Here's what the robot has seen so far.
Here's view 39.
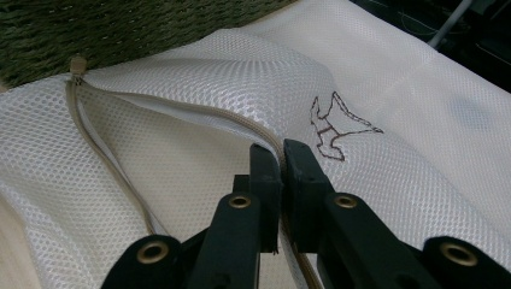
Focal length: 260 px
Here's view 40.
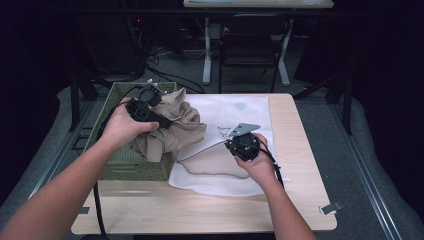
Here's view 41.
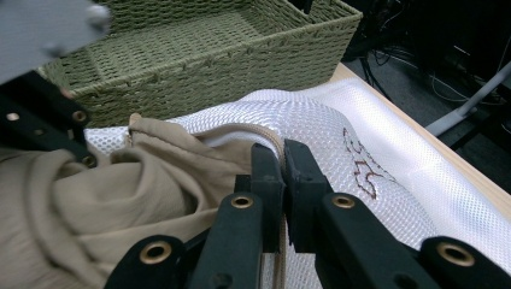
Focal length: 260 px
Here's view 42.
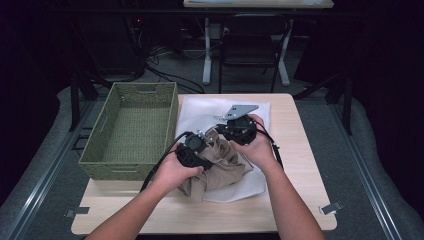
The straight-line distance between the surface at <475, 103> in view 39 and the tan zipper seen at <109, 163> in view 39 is 40 centimetres.
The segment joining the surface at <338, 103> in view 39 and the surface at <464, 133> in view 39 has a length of 14 centimetres.
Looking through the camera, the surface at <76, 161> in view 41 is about 11 centimetres away.
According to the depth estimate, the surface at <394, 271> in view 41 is 5 centimetres from the camera.
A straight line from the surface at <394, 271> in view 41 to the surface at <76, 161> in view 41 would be 12 centimetres long.
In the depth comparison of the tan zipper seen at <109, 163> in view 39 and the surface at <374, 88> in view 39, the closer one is the tan zipper seen at <109, 163> in view 39.
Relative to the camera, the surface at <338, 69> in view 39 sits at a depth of 31 centimetres.
